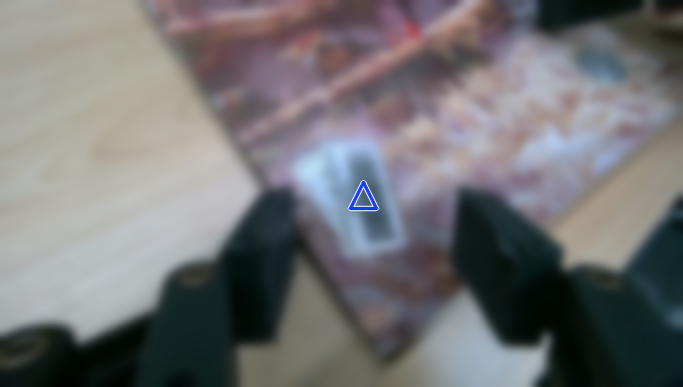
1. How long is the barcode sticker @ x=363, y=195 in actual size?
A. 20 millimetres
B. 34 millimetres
B. 34 millimetres
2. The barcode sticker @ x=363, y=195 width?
17 millimetres.
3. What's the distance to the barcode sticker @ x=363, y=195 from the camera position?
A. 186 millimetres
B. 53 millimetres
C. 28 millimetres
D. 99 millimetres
D. 99 millimetres
